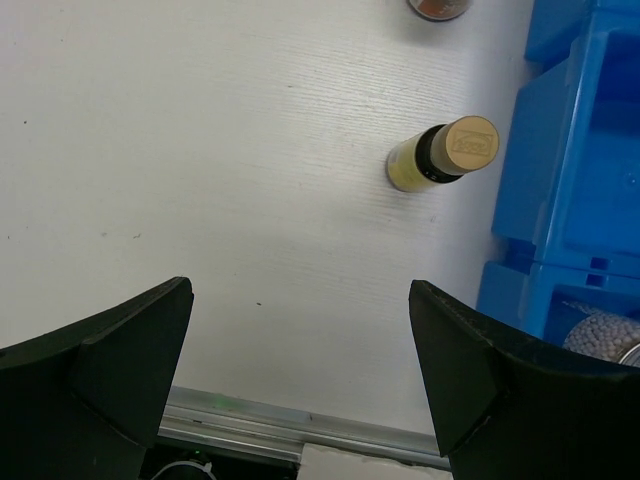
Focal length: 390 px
Estimate how far from the lens the point at [457, 198] is. I need it in cm. A rough figure will do. Digits only.
35

depth from camera for the bin located at [570, 150]
I need it in cm. A rough figure will do. Digits only.
24

Which is the closer of the two, the point at [448, 405] or the point at [44, 92]?
point at [448, 405]

